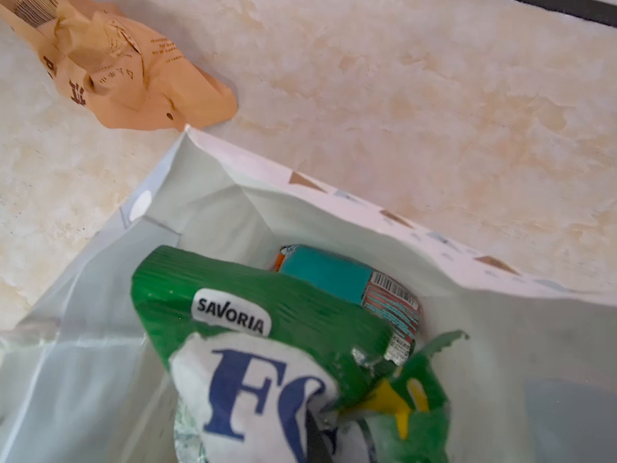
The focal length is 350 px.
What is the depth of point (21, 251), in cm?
38.6
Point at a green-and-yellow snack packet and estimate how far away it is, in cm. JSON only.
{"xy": [269, 325], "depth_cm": 9.2}
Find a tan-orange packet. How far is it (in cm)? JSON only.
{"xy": [114, 74], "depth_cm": 28.9}
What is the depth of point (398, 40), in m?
0.365
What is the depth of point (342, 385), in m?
0.087
